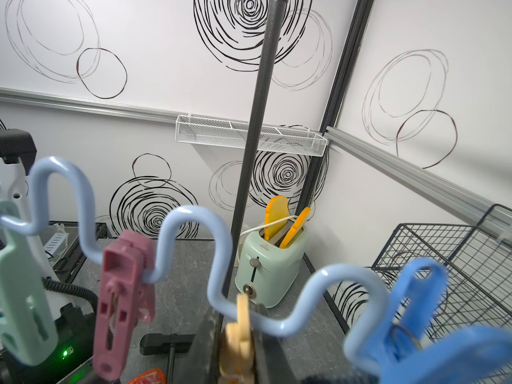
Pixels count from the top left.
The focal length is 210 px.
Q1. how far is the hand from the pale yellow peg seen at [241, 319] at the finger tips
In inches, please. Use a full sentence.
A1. The pale yellow peg seen at [241, 319] is located 0.7 inches from the end effector's fingertips.

